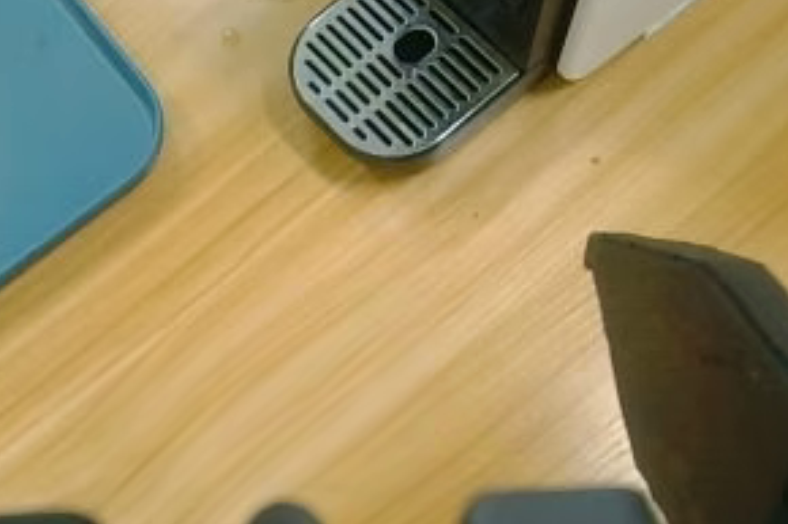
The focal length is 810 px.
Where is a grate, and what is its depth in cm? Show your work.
Pixel: (389, 69)
Endpoints: (332, 134), (451, 15)
Span in pixels = sqrt((451 - 332)^2 + (134 - 15)^2) = 168 px
True span ≈ 7.3 cm
Distance from the camera = focal length * true span / span in pixels = 810 * 7.3 / 168 = 35.2 cm
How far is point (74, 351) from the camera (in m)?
0.36
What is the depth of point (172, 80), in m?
0.39
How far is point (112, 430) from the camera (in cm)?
35.1
